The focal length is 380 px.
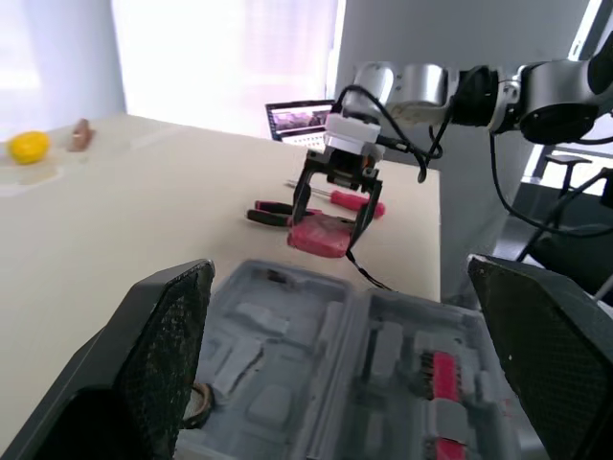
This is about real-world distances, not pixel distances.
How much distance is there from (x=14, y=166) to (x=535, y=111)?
73.0 cm

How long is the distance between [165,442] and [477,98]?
41.3 cm

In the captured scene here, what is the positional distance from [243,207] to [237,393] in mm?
312

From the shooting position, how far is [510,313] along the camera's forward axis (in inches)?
3.26

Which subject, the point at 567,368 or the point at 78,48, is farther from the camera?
the point at 78,48

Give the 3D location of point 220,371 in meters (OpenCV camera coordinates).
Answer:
(-0.063, 0.101, 0.269)

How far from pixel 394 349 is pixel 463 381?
54 millimetres

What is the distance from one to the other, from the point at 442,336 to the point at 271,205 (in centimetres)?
28.5

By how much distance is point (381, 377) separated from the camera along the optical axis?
0.277 meters

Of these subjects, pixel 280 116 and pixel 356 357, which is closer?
pixel 356 357

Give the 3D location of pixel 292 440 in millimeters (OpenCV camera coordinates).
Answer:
(-10, 128, 229)

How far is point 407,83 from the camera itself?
1.276ft

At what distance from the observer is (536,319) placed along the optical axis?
74 mm

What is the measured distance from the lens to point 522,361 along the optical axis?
0.078 meters

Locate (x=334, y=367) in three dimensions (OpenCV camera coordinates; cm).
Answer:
(1.9, 9.8, 27.1)

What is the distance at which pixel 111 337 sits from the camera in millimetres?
62

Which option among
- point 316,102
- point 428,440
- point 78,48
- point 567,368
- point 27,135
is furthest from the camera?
point 316,102

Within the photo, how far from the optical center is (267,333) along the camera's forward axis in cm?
30.8

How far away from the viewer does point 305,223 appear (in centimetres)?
39.8

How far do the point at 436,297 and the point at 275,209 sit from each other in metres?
0.238

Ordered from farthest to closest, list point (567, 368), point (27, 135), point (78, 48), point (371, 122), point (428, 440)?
point (78, 48) → point (27, 135) → point (371, 122) → point (428, 440) → point (567, 368)

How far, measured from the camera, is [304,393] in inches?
10.30

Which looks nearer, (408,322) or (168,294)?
(168,294)
